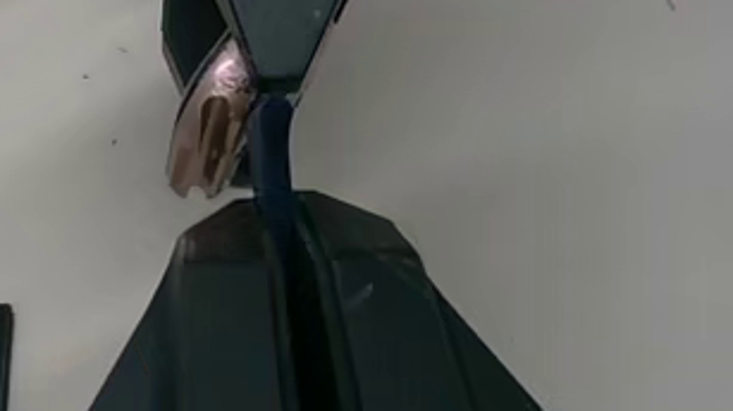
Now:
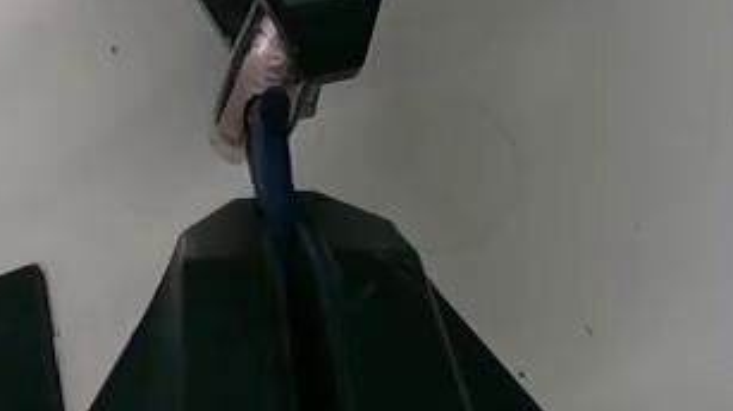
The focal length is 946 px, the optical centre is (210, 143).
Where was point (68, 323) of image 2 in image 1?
[23, 362]
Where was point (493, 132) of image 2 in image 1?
hidden
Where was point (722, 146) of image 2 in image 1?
[580, 288]
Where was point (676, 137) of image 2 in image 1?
[547, 275]
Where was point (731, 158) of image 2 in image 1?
[586, 298]
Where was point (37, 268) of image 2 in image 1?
[8, 307]
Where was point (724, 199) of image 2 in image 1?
[576, 329]
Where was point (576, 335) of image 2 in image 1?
out of view
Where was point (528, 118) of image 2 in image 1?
[434, 241]
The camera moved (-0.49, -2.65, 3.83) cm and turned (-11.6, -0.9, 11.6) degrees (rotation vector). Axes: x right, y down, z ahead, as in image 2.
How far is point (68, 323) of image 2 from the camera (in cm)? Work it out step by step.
Match in image 1: (23, 362)
Lens distortion: small
With the camera's turn undone = (23, 362) rotated by (11.6, 0.9, -11.6) degrees = (71, 198)
Disparity in y = 198 − 323 = -125 px
Pixels from centre = 198 − 143 = 55 px
Depth = (focal length × move down − pixels from centre × move ahead) ÷ disparity = (946 × (-2.65) − 55 × 3.83) ÷ (-125) = (-2506.9 − 210.65) ÷ (-125) = -2717.55 ÷ (-125) = 21.7 cm
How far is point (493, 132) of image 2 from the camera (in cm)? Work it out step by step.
Match in image 1: hidden, so can't triangulate
Depth by eye ≈ 16.9 cm
